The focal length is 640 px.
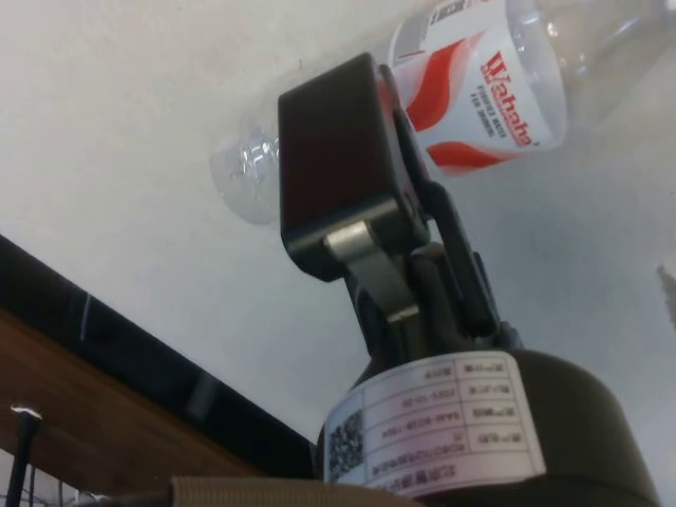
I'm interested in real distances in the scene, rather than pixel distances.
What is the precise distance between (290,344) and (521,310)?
0.603 ft

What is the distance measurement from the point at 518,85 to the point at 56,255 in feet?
1.258

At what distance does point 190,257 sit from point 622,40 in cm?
30.6

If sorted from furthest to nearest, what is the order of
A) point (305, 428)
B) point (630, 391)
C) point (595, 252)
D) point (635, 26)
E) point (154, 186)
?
point (305, 428) > point (630, 391) > point (154, 186) > point (595, 252) > point (635, 26)

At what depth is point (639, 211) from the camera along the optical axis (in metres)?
0.333

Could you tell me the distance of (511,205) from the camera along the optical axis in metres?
0.350

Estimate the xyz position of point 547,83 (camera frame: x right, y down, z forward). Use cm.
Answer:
(7.6, -6.6, 23.6)

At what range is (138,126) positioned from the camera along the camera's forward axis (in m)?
0.374

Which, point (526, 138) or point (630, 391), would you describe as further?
point (630, 391)

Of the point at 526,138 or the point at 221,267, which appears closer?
the point at 526,138

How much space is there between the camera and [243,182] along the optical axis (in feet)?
1.000

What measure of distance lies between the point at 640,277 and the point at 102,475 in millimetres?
837

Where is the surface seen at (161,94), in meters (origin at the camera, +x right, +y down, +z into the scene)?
(-0.097, -0.093, 0.353)

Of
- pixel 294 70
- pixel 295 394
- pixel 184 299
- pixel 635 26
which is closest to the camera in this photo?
pixel 635 26

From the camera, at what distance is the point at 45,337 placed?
2.243 ft

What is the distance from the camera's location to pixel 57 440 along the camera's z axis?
2.910ft

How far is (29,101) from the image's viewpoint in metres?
0.381

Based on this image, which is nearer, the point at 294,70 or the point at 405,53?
the point at 405,53

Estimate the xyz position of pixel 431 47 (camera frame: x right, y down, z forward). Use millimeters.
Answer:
(34, -82, 243)

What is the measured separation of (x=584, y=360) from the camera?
430 millimetres

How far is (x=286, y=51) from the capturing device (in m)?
0.314

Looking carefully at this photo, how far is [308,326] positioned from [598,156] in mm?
243

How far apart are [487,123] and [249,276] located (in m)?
0.247
